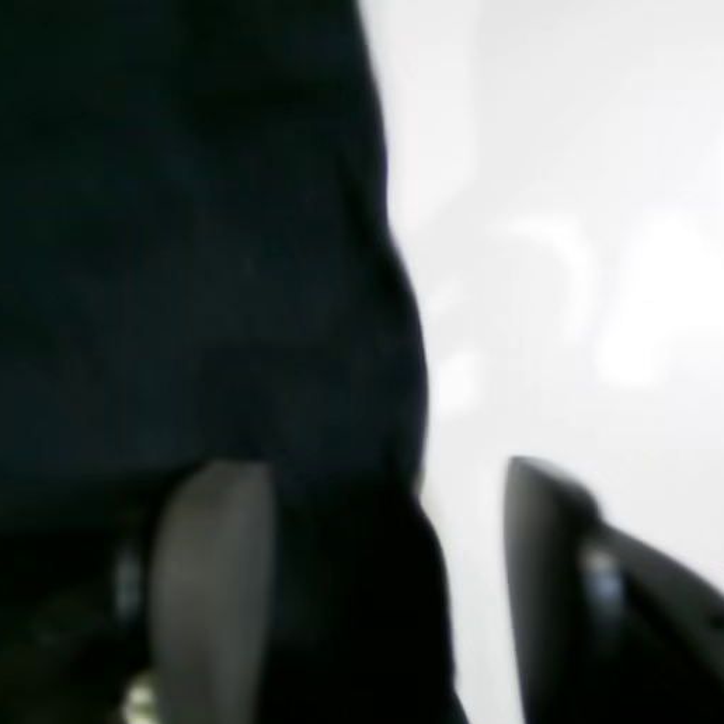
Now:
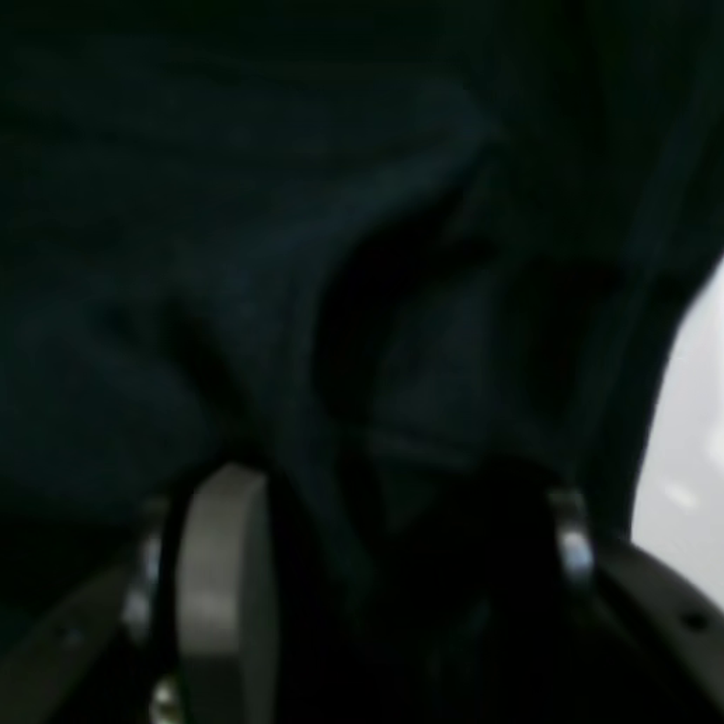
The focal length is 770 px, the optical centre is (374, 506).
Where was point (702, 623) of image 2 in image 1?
on the gripper
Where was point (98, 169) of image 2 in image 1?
out of view
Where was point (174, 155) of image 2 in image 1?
out of view
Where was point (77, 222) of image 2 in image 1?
out of view
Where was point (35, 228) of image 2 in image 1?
out of view
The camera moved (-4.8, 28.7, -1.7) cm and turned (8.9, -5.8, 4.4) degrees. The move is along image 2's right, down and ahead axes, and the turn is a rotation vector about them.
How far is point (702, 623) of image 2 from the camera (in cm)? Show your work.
Match in image 1: it moves with the camera, so can't triangulate
Depth by eye ~ 7.9 cm
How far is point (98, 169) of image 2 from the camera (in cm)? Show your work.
Match in image 1: out of view, so can't triangulate
Depth by eye ~ 13.3 cm
